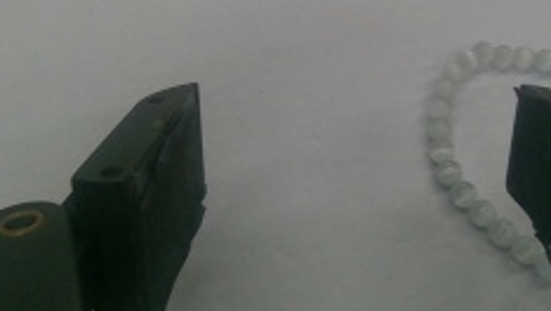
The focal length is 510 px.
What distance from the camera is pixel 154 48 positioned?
0.14 m

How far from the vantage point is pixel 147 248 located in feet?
0.23

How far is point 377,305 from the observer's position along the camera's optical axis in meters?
0.10

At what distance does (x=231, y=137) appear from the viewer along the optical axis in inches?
4.87

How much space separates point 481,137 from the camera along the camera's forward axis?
122mm

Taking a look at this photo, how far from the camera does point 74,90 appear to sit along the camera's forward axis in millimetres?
131

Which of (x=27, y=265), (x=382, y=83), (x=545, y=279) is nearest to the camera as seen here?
(x=27, y=265)

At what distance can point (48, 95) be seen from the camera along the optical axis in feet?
0.43

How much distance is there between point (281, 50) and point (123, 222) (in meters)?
0.08

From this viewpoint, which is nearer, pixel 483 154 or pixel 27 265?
pixel 27 265

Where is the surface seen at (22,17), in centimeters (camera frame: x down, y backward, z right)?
(-3.8, -14.3, -7.0)

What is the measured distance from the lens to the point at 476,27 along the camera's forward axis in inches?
5.44

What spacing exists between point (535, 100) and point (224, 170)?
0.07m

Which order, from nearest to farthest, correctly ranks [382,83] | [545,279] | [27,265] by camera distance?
[27,265]
[545,279]
[382,83]

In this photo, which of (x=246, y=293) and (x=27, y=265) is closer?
(x=27, y=265)

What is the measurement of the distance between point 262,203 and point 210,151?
0.71 inches

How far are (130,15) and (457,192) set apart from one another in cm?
9.8

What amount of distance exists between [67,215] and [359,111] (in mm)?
77

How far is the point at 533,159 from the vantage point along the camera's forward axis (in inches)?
3.36

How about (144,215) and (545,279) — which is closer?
(144,215)

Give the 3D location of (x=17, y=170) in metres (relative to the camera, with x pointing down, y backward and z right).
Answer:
(0.003, -0.121, -0.059)

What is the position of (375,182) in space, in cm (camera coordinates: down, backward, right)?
(0.6, -11.7, 2.3)

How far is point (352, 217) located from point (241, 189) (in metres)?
0.03
